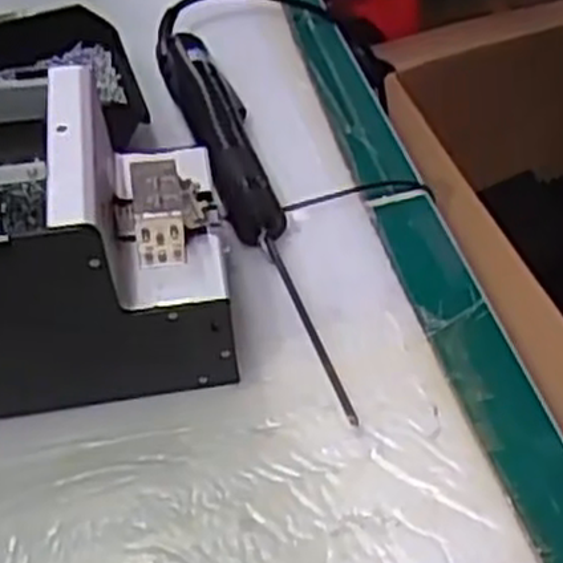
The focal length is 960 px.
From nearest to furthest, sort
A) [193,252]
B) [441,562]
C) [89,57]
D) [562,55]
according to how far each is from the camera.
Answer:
[441,562] < [193,252] < [89,57] < [562,55]

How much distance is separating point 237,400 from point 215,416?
0.61 inches

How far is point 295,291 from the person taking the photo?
1.961ft

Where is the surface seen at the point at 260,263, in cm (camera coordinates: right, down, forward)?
(-1.2, -1.1, 61.0)

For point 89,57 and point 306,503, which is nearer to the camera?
point 306,503

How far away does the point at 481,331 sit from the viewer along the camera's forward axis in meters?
0.58

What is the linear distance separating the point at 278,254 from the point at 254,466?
14.2 cm

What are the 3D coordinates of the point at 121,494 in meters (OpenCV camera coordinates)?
(-0.083, 0.112, 0.514)

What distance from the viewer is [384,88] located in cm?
127.3

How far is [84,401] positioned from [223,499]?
0.10 m

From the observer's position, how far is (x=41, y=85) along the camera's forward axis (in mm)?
531

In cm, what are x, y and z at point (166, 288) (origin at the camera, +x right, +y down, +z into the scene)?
(-5.9, 0.4, 50.7)

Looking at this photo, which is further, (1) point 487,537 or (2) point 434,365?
(2) point 434,365

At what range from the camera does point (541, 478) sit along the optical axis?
1.667 feet

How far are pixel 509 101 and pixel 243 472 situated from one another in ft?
3.30

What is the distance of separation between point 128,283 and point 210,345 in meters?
0.06

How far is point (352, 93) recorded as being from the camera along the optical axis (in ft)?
2.46

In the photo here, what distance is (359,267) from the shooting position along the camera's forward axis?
0.61 meters

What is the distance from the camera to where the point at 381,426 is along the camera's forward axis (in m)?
0.53

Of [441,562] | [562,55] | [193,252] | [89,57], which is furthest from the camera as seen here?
[562,55]

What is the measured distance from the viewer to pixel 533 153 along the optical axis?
1473mm

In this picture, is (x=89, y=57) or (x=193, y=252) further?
(x=89, y=57)

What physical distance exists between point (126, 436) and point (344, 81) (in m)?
0.35
